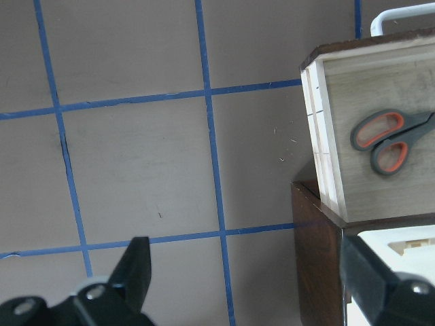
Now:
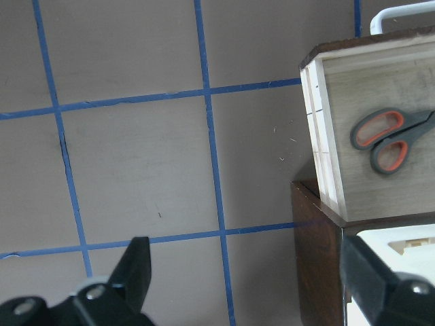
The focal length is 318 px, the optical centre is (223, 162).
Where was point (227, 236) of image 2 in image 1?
[227, 237]
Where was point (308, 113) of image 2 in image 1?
[309, 114]
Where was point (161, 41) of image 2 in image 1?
[162, 42]
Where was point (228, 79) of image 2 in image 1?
[229, 80]
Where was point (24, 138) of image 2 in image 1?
[25, 138]
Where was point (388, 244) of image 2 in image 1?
[388, 244]
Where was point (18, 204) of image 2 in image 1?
[18, 204]
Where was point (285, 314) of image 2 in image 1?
[284, 314]
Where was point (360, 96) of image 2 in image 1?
[360, 97]
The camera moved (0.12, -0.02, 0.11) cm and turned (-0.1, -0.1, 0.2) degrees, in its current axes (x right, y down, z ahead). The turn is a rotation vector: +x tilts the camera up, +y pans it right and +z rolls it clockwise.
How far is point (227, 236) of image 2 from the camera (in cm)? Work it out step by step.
Match in image 1: (227, 237)
Lens distortion: small
Corrected for the turn = (227, 237) rotated by (0.1, 0.1, -0.2) degrees = (228, 236)
Disparity in x = 228 - 227 = 1 px, too small to triangulate
Estimated depth: about 53.3 cm
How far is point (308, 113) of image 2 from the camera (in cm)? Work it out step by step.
Match in image 1: (309, 114)
Lens distortion: small
Corrected for the turn = (309, 114) rotated by (0.1, 0.1, -0.2) degrees = (309, 113)
Disparity in x = 309 - 308 = 1 px, too small to triangulate
Estimated depth: about 40.0 cm
